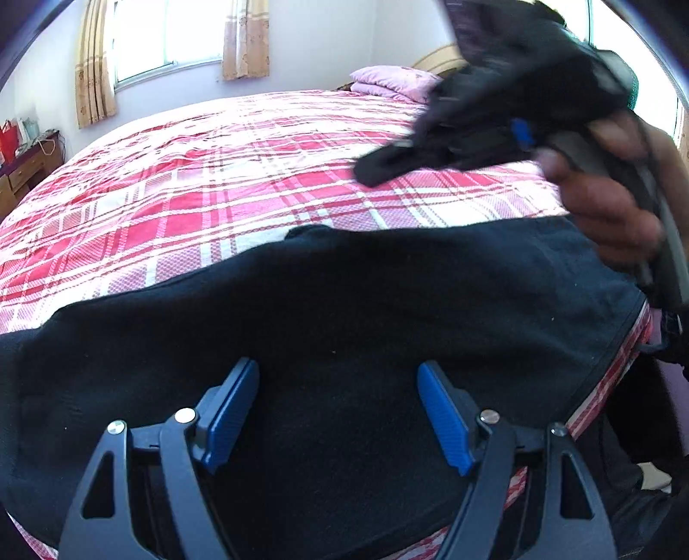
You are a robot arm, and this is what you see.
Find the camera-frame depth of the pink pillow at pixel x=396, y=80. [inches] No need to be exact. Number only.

37

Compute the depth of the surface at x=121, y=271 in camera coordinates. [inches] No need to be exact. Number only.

5

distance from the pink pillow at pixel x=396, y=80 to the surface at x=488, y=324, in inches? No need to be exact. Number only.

53

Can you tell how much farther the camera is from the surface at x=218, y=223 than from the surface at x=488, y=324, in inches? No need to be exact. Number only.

2

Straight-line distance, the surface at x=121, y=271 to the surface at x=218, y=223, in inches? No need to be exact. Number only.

3

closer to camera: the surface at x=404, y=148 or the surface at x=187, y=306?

surface at x=187, y=306

